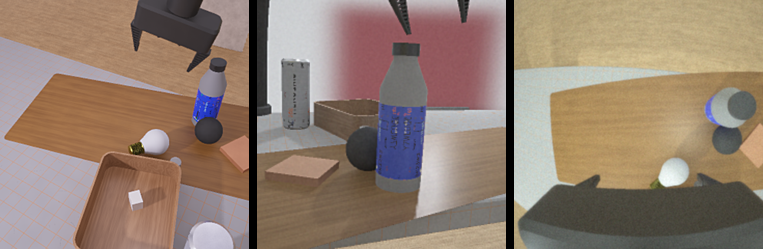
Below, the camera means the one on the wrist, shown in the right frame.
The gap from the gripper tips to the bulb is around 14 cm.
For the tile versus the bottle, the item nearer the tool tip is the bottle.
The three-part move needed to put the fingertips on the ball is 13 cm right, 1 cm up and 10 cm forward.
